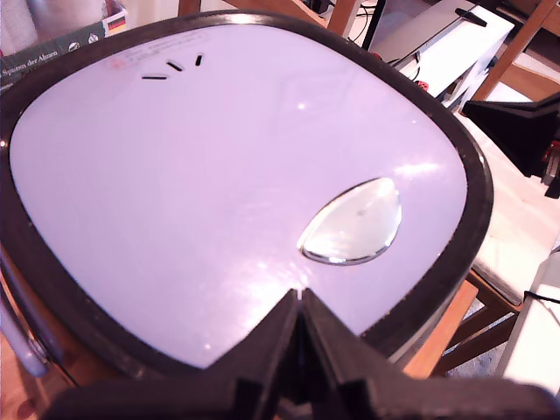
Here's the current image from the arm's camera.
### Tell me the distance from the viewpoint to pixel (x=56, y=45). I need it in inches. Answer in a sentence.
The distance from the camera to pixel (x=56, y=45) is 18.1in.

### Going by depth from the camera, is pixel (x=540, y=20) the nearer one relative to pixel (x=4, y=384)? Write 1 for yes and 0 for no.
0

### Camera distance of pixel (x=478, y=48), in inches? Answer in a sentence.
In this image, the depth of pixel (x=478, y=48) is roughly 58.3in.

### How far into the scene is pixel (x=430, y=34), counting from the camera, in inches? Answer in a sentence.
Pixel (x=430, y=34) has a depth from the camera of 56.8in.

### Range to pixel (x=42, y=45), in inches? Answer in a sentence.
From the lens, pixel (x=42, y=45) is about 17.6in away.

